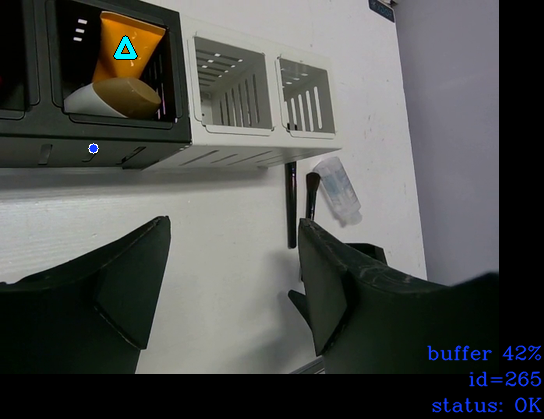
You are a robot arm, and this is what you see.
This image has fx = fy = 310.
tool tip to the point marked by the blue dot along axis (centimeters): 8
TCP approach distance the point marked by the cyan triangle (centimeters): 14
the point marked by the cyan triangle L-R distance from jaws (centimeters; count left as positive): 8
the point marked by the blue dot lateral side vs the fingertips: left
